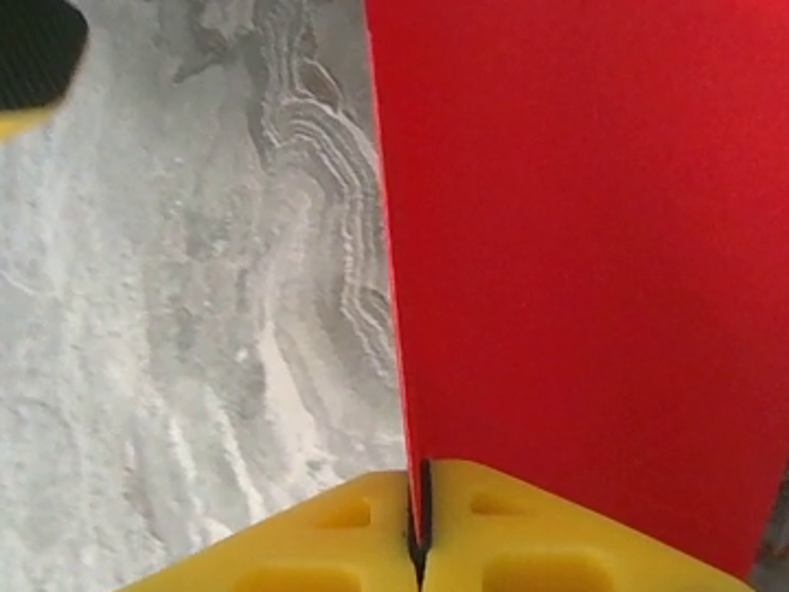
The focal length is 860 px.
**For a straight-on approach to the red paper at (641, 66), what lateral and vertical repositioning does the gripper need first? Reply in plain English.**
Correction is 3.7 centimeters right and 3.0 centimeters up.

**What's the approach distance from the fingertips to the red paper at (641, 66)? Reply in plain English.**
Something like 6.6 centimeters.

